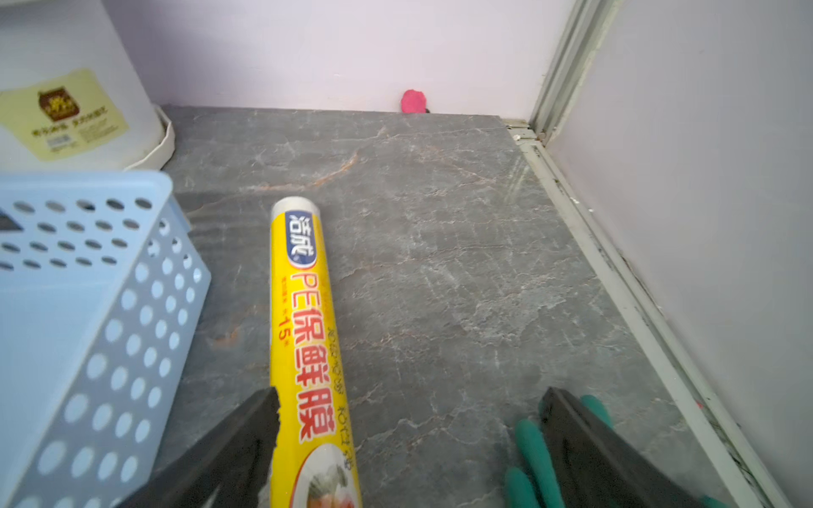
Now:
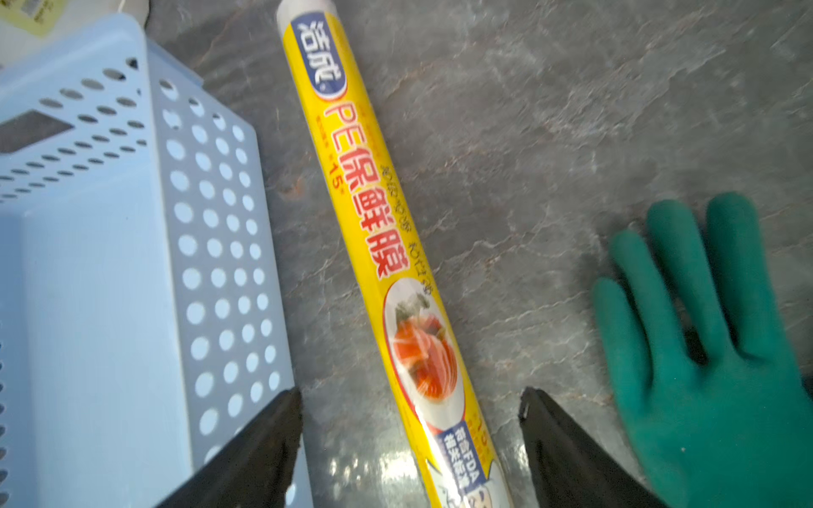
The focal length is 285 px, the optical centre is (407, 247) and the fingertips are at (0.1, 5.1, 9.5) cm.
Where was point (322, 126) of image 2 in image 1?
[286, 285]
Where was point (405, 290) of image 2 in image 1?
[326, 459]
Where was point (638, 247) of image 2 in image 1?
[536, 437]
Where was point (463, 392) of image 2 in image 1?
out of view
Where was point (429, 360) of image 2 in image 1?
out of view
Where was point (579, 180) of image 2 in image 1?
[486, 372]
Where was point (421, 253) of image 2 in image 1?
[347, 421]
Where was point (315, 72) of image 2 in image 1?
[293, 247]
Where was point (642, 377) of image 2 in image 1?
out of view
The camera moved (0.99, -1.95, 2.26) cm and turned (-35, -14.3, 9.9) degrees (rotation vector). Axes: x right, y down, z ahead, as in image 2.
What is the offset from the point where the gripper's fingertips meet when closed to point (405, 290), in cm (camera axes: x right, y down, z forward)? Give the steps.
Same point in image 1: (326, 459)
Lens distortion: small, but non-square pixels can throw off triangulation
Depth ≈ 14.2 cm
Right of the camera = (x − centre x) × depth / focal length = (405 − 407) × 14.2 / 285 = -0.1 cm
Down from the camera = (y − centre y) × depth / focal length = (290 − 247) × 14.2 / 285 = 2.1 cm
Offset = (right, down, depth) − fingertips = (-0.1, 2.1, 14.2) − (0.1, 5.1, 9.5) = (-0.2, -3.0, 4.7) cm
Is that point where the fingertips would close? no
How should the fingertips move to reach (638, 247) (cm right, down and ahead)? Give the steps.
Same point in image 1: (536, 437)
Lens distortion: small, but non-square pixels can throw off triangulation
Depth ≈ 13.9 cm
Right of the camera = (x − centre x) × depth / focal length = (638 − 407) × 13.9 / 285 = 11.3 cm
Down from the camera = (y − centre y) × depth / focal length = (247 − 247) × 13.9 / 285 = 0.0 cm
Offset = (right, down, depth) − fingertips = (11.3, 0.0, 13.9) − (0.1, 5.1, 9.5) = (11.2, -5.1, 4.4) cm
Is that point where the fingertips would close? no
